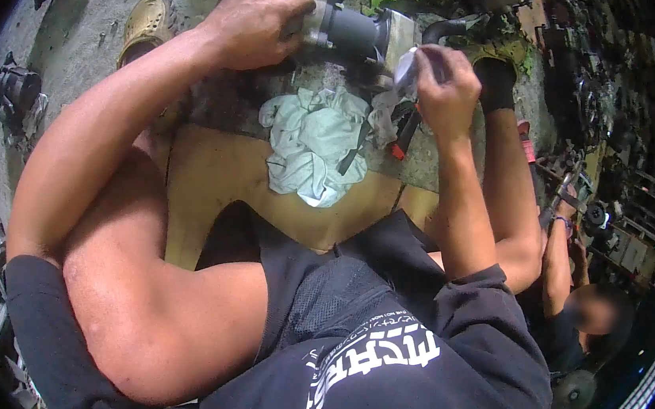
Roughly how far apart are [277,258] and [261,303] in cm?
9.8

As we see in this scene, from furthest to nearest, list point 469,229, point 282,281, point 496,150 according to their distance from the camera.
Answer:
point 496,150 > point 282,281 > point 469,229

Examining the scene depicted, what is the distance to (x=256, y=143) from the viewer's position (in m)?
0.422

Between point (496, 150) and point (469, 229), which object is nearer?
point (469, 229)

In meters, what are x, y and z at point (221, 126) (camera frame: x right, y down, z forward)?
(-0.194, -0.142, 0.399)

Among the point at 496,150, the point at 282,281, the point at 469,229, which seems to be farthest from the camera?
the point at 496,150

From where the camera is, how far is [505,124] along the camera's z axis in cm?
37.2

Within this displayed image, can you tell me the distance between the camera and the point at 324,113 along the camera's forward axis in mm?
402

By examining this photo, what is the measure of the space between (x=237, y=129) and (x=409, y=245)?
0.399 meters

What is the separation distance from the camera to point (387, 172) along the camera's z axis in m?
0.497

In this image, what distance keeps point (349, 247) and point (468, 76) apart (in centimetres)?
37.5

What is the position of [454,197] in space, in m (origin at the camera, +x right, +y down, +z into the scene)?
(0.164, -0.008, 0.286)

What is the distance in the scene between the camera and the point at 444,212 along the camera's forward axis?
1.015ft

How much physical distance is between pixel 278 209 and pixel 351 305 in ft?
0.812

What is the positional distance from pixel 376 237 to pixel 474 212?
23.7 centimetres

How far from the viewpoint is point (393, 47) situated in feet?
0.958

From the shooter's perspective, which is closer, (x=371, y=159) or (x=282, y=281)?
(x=282, y=281)

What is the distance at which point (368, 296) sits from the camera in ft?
1.051

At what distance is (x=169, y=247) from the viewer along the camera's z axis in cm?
44.3

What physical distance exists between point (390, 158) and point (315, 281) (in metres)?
0.289

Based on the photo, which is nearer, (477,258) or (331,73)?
(477,258)

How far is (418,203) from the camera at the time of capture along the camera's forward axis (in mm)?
534

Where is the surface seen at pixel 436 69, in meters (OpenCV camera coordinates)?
(0.137, -0.171, 0.253)
